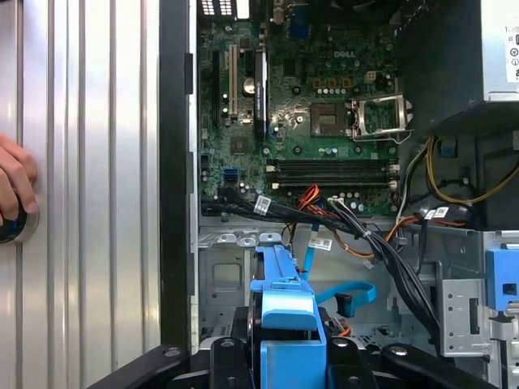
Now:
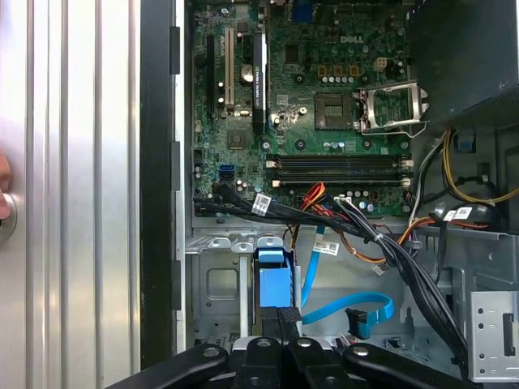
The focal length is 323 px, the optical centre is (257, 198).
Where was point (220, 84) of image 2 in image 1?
[225, 96]
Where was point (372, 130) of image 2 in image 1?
[363, 137]
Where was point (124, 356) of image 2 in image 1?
[137, 343]
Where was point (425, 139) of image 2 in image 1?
[411, 145]
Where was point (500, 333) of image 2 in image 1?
[467, 315]
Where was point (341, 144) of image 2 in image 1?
[335, 150]
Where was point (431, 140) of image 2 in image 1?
[416, 146]
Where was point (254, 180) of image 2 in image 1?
[255, 182]
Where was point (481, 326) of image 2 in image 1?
[450, 308]
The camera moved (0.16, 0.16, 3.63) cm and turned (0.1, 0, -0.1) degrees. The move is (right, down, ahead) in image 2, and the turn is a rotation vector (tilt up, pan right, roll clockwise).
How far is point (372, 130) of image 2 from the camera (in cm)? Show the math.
Same point in image 1: (363, 137)
Lens distortion: small
Without the rotation = (363, 137) rotated by (-0.1, 0, 0.1) degrees = (363, 138)
Parallax in x = 363 - 372 = -9 px, too small to triangulate
Estimated depth ≈ 36.4 cm
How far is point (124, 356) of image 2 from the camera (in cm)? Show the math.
Same point in image 1: (137, 343)
Lens distortion: small
Without the rotation = (137, 343) rotated by (-0.1, 0, 0.1) degrees = (137, 343)
Parallax in x = 137 - 124 = 13 px
Pixels from centre = 137 - 257 = -120 px
Depth = (focal length * move right - pixels from centre * move ahead) / parallax = (323 * 0.16 - (-120) * 3.63) / 13 = (51.68 - (-435.6)) / 13 = 487.28 / 13 = 37.5 cm
